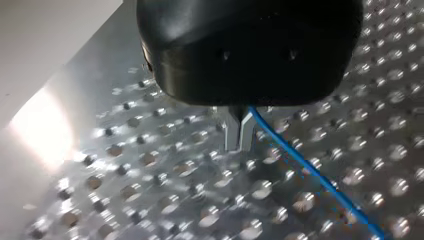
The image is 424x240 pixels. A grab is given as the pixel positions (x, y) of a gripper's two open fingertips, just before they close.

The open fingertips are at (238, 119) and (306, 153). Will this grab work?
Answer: Yes

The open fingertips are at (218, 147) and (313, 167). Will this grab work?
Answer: No

